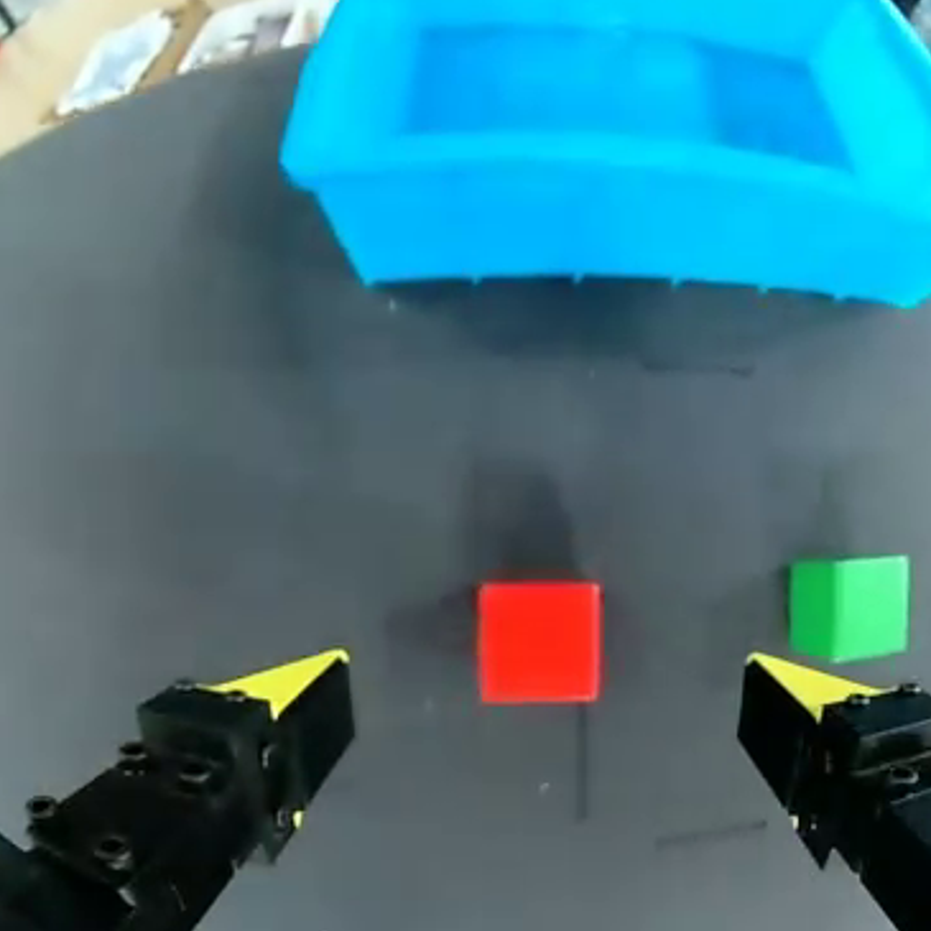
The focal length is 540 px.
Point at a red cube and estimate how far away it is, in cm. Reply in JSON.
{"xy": [539, 636], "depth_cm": 12.9}
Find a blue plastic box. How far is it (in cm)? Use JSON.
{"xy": [641, 110], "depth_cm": 19.2}
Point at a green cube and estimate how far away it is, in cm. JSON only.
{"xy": [850, 605], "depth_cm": 13.6}
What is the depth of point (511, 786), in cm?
14.7
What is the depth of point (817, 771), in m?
0.060
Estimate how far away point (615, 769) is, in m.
0.150
